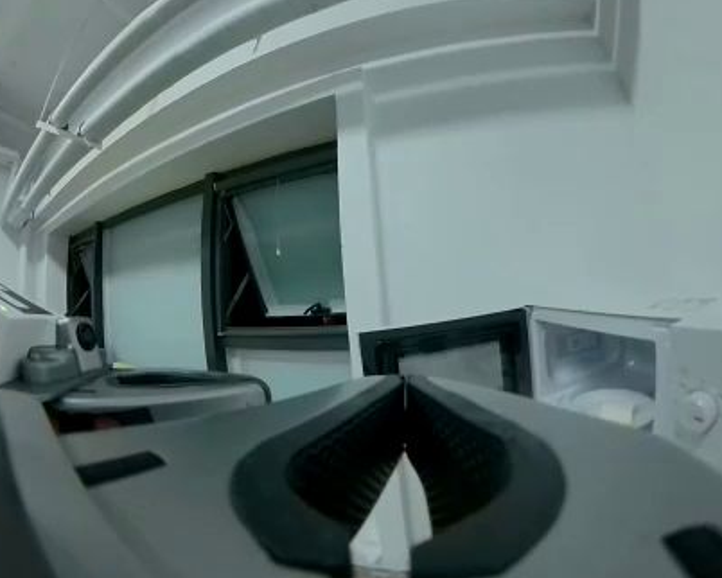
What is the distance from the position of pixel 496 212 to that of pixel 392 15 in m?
0.81

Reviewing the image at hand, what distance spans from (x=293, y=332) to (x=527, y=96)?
131.8 cm

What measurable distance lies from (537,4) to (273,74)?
1.10m

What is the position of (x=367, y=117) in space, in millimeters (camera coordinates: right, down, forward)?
(7, -577, 808)

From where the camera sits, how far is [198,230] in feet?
4.88

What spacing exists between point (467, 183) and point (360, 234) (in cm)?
36.6

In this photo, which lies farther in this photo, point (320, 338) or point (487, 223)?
point (320, 338)

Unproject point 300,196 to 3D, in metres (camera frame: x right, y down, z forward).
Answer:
(-0.329, -0.482, 1.389)

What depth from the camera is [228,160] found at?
125.8 centimetres

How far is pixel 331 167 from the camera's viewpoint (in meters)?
1.21

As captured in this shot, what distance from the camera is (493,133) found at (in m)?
0.70

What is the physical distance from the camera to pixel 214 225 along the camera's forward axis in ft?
4.52

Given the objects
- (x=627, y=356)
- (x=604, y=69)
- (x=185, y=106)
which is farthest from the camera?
(x=185, y=106)

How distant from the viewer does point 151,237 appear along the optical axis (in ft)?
5.43

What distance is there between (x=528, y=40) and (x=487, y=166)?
1.958ft

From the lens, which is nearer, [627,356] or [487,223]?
[627,356]

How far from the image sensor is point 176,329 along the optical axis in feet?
5.06

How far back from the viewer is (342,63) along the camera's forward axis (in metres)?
0.89

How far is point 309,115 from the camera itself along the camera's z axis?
0.95m

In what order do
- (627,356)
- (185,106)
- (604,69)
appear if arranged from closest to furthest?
(627,356)
(604,69)
(185,106)

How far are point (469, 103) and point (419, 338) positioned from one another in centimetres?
78.3

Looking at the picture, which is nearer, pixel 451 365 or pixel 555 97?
pixel 451 365

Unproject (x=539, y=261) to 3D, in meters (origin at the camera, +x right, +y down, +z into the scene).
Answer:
(0.510, -0.067, 0.673)
